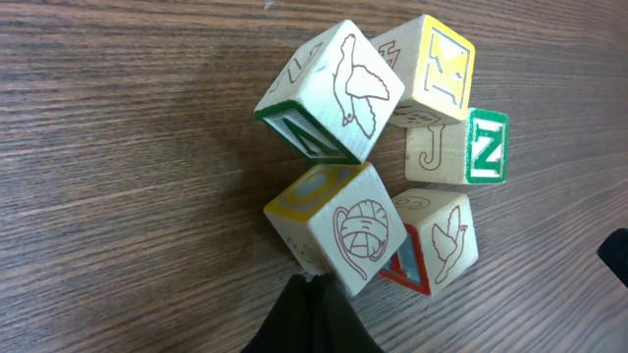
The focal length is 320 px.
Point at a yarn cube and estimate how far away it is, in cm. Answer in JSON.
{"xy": [343, 235], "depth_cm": 9.1}
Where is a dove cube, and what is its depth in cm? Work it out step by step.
Position in the image: (442, 240)
Opposite edges: (424, 295), (441, 191)
Size in pixels = √((441 - 424)² + (295 - 191)²) = 105 px
Actual size ≈ 4.0 cm
Distance = focal length × actual size / size in pixels = 320 × 4.0 / 105 = 12.2 cm
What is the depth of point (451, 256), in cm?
11.8
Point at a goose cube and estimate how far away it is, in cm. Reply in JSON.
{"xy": [334, 93], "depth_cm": 8.6}
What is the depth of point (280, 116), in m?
0.096
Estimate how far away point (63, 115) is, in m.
0.080
